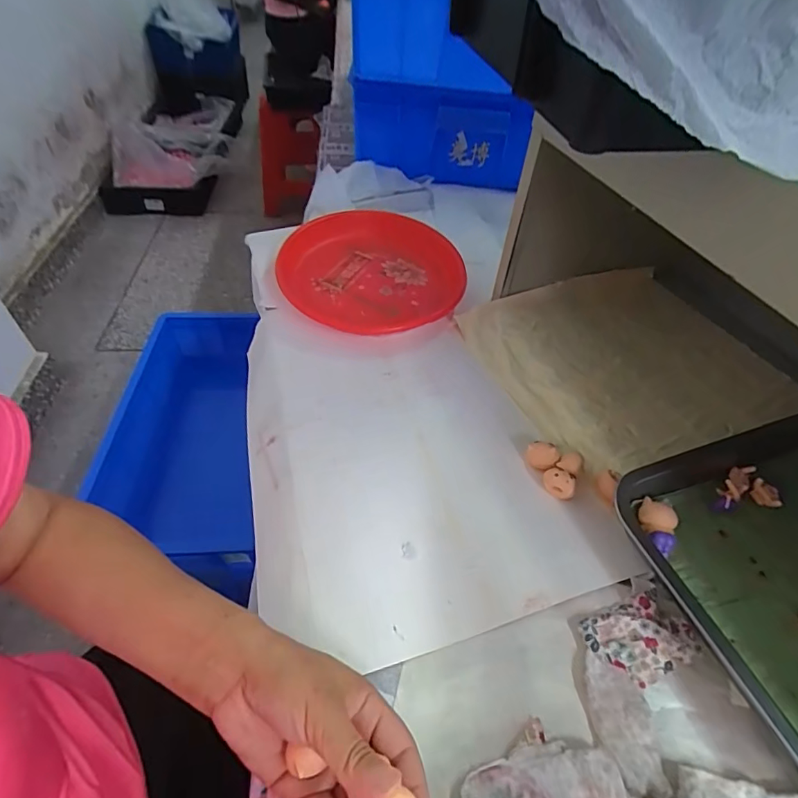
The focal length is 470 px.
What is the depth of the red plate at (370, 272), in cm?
62.0
